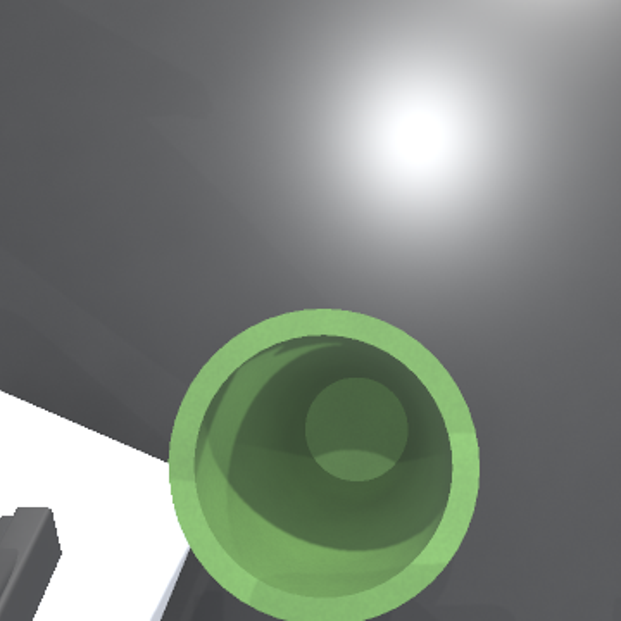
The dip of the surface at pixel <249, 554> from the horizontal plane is 87 degrees.
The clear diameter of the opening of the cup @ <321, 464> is 4.6cm.
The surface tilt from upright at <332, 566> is 4 degrees.
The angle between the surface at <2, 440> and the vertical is 1 degree.
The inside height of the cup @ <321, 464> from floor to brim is 8.3cm.
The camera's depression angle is 81 degrees.
